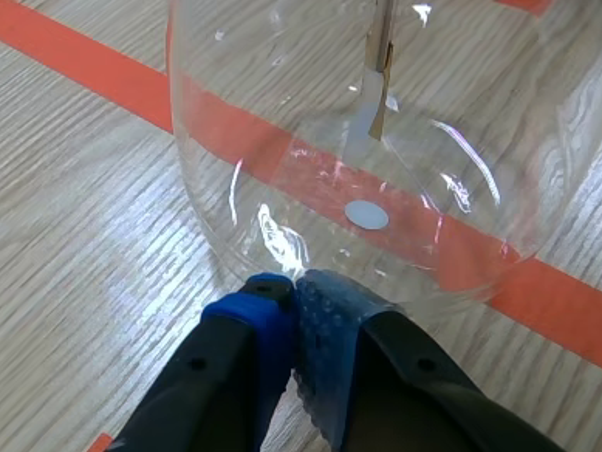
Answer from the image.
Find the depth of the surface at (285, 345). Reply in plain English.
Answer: 114 mm or so.
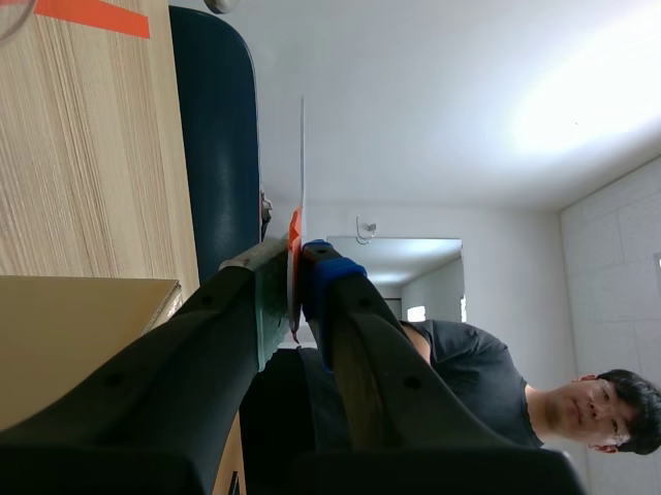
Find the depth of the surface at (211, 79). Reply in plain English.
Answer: 524 mm or so.
